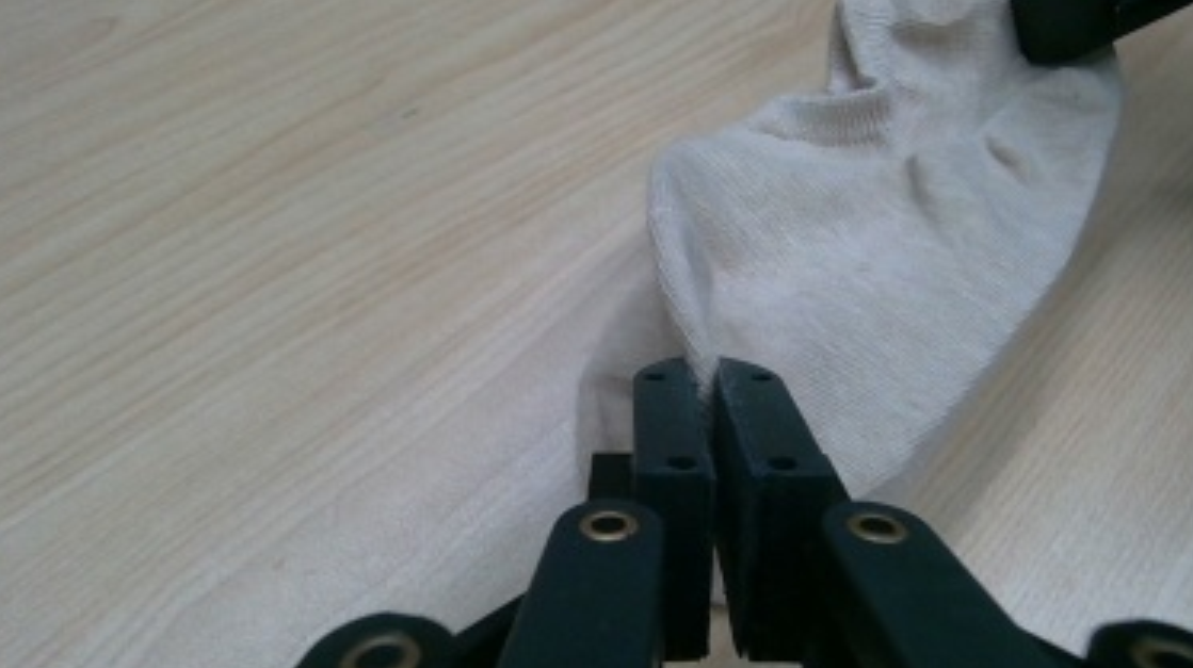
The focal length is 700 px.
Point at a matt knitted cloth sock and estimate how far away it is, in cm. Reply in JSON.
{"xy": [865, 218], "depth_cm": 15.6}
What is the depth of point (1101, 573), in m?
0.147
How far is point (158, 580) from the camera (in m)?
0.141
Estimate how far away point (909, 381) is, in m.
0.125
